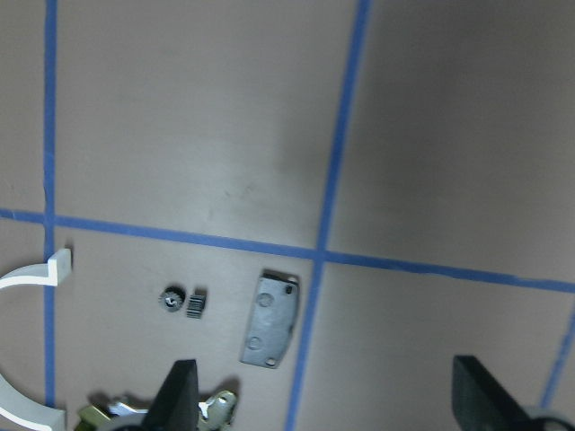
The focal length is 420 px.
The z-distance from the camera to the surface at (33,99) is 34.6 centimeters.
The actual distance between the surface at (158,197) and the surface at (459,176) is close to 25.9 centimeters.
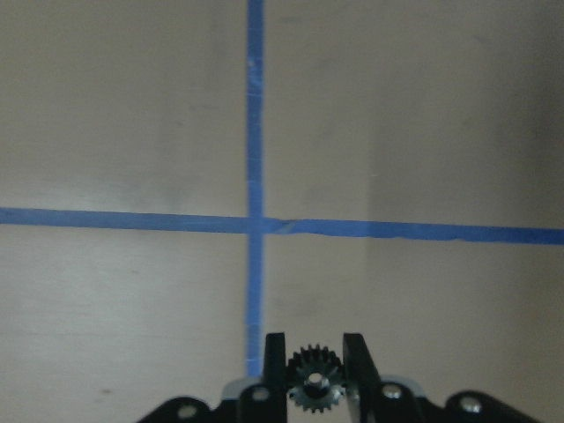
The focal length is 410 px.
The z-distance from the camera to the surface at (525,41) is 23.8 centimeters.
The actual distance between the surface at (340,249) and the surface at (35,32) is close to 22.1 centimeters.
